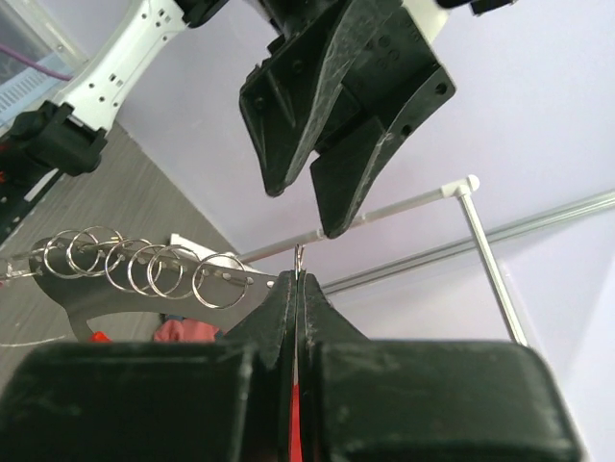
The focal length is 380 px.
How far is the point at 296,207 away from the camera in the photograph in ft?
3.104

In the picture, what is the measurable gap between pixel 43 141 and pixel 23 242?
153 millimetres

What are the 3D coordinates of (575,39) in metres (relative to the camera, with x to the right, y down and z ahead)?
(0.490, -0.350, 0.671)

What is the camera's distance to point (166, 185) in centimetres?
81.1

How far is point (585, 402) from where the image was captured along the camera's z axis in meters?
0.679

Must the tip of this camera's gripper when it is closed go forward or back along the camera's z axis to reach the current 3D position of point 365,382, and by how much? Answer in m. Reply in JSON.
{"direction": "back", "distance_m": 0.117}

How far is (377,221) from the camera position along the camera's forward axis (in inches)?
38.30

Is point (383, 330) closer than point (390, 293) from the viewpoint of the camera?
Yes

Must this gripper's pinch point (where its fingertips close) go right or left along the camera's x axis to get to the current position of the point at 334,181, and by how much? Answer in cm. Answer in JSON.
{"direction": "right", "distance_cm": 2.1}

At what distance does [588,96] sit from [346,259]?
0.638 m

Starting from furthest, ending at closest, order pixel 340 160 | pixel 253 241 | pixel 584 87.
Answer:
pixel 253 241 → pixel 584 87 → pixel 340 160

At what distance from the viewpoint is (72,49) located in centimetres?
68.7

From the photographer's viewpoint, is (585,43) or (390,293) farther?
(390,293)

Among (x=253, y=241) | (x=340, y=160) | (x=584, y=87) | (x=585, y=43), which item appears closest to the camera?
(x=340, y=160)

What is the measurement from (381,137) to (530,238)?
893 mm

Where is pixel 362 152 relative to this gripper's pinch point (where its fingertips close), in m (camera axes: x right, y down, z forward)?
(0.037, -0.065, 0.066)

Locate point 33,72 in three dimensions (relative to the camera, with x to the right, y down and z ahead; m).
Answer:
(-0.434, -0.262, 0.602)

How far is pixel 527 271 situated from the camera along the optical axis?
34.76 inches

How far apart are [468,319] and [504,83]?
0.512m

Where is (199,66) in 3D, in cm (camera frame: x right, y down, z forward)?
(-19.9, -32.5, 72.6)

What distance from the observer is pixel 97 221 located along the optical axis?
0.619m

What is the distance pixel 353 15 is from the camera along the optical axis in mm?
182

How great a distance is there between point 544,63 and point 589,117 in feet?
0.565

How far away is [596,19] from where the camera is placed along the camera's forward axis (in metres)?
0.648

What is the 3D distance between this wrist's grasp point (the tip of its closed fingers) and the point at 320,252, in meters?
0.905

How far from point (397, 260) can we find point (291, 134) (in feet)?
3.029

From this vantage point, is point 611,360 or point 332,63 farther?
point 611,360
